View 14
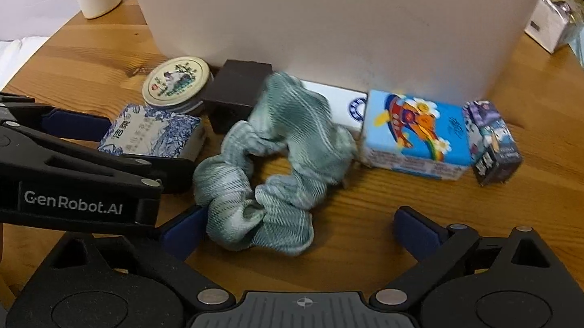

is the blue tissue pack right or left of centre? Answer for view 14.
Right.

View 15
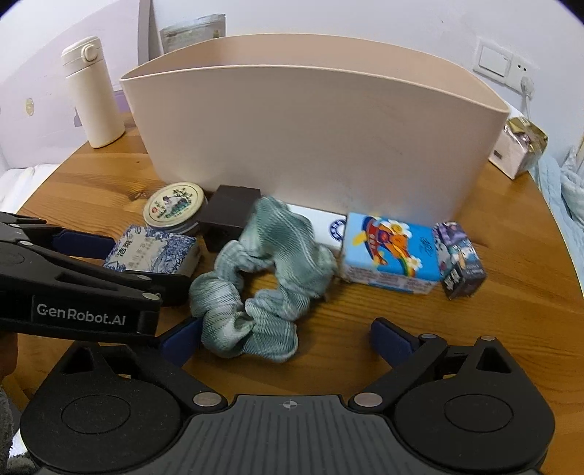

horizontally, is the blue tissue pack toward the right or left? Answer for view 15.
Right.

